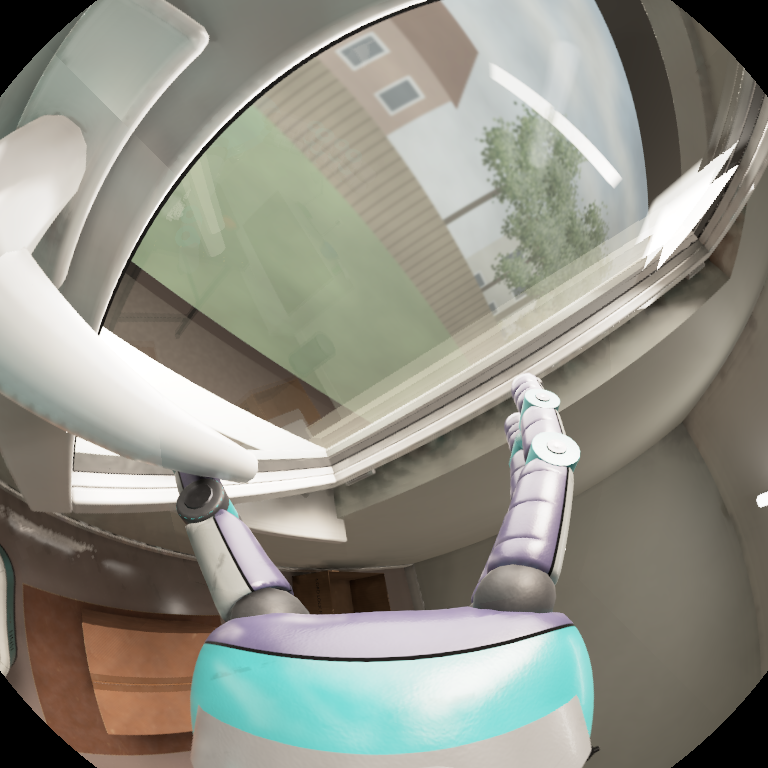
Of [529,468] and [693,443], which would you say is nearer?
[529,468]

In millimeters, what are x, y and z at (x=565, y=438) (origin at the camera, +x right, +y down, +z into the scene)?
(52, 16, 70)

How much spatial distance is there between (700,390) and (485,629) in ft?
6.417

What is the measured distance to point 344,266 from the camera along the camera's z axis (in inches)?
77.73

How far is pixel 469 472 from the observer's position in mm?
593

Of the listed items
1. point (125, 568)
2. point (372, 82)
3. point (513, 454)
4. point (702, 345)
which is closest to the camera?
point (513, 454)

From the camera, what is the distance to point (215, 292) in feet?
6.081

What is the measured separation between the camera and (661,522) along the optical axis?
121.9 cm

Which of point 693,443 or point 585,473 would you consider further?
point 693,443

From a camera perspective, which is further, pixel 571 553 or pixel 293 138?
pixel 571 553

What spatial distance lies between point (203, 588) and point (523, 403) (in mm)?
1489

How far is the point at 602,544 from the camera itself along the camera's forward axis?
144.7 cm

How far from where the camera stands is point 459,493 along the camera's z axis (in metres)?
0.704

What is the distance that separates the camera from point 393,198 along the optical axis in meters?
1.651

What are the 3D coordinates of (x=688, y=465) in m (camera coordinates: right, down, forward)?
(2.299, 0.615, 1.239)

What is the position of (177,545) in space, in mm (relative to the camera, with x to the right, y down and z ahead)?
(-762, 596, 756)

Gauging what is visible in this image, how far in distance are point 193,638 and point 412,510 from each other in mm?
797

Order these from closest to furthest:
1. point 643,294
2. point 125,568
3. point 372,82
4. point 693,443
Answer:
1. point 643,294
2. point 125,568
3. point 372,82
4. point 693,443

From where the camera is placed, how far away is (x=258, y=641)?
0.094 feet

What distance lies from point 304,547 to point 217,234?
1.911 meters

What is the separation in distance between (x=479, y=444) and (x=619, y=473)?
199.5 centimetres

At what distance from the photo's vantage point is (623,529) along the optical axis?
1.397 metres

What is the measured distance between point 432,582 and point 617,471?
1760 millimetres
